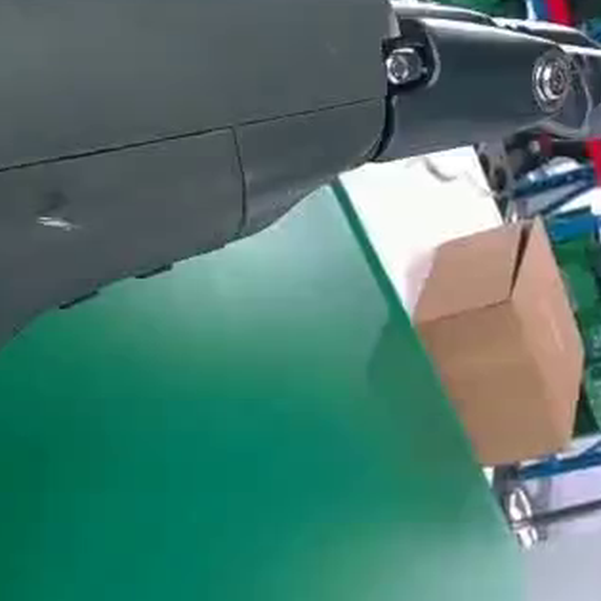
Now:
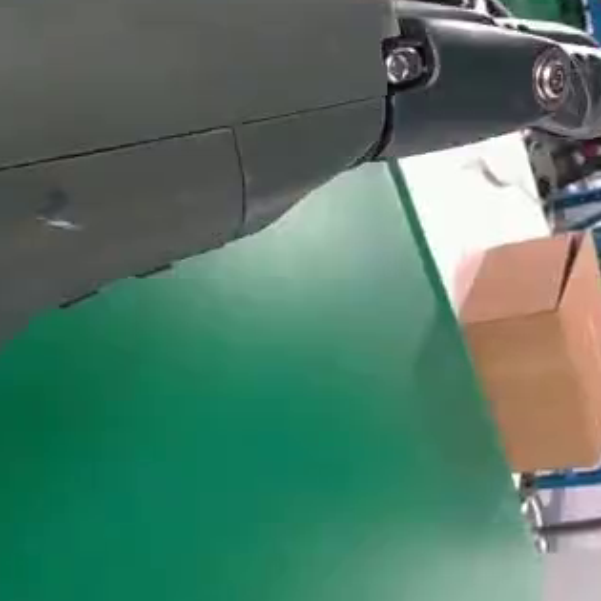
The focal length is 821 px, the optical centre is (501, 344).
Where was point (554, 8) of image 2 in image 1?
out of view
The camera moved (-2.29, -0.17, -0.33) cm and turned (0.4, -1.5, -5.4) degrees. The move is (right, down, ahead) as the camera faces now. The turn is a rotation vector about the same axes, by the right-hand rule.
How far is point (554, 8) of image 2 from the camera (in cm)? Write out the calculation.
Same point in image 1: out of view, so can't triangulate
Estimated depth ≈ 239.2 cm
